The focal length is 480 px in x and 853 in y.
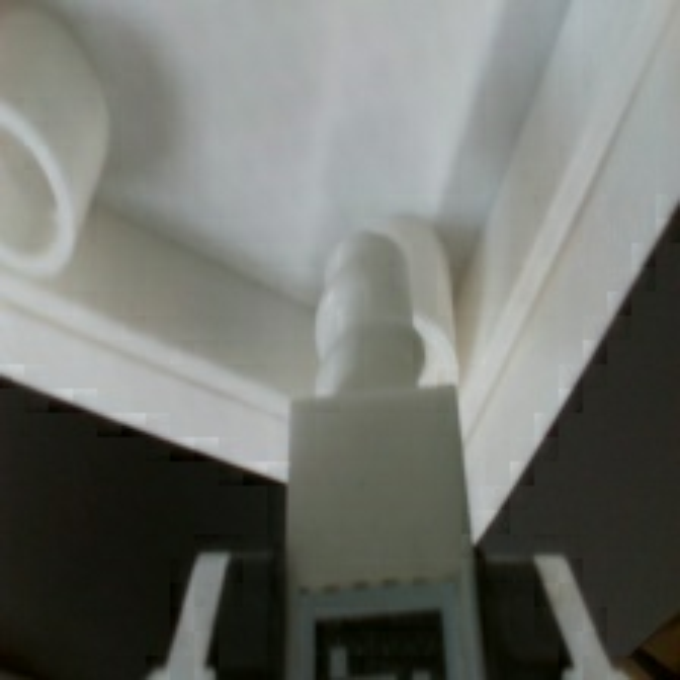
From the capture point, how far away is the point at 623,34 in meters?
0.106

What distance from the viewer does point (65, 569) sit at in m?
0.275

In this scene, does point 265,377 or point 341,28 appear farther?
point 265,377

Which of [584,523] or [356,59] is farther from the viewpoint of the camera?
[584,523]

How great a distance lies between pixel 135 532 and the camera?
0.254m

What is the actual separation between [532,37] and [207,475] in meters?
0.174

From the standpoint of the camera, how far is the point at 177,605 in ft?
0.941

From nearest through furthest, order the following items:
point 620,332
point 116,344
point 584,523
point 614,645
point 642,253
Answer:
1. point 642,253
2. point 116,344
3. point 620,332
4. point 584,523
5. point 614,645

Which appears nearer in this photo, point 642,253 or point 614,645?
point 642,253

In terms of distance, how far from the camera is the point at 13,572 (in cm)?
27.8

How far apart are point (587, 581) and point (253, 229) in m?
0.208

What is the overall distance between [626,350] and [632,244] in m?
0.066

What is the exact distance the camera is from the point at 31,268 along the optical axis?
0.135 metres

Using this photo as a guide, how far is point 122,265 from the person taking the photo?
15.3 cm

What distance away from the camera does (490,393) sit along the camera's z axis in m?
0.155

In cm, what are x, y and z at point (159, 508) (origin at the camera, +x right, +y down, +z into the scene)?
(-9.4, 4.9, 24.3)

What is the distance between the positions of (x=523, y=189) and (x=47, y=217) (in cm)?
13.5

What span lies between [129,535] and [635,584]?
270mm

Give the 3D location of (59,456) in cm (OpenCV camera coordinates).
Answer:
(-13.4, 3.2, 22.6)

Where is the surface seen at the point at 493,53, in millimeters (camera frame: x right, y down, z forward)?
(41, -44, 132)

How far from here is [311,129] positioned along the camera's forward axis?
147 millimetres

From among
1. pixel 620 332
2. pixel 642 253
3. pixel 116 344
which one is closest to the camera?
pixel 642 253

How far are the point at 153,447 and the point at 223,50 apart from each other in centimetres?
12.4
